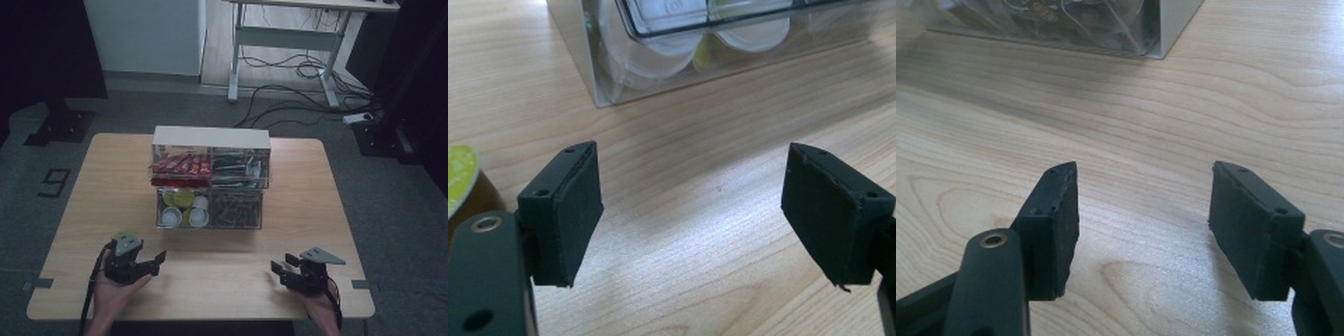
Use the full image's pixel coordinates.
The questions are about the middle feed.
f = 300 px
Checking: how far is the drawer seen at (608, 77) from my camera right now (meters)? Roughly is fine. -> Roughly 0.18 m from the viewpoint.
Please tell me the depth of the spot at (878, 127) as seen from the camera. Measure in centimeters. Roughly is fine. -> Roughly 22 cm.
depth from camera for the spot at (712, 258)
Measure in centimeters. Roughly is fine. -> Approximately 15 cm.
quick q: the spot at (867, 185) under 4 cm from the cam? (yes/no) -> No.
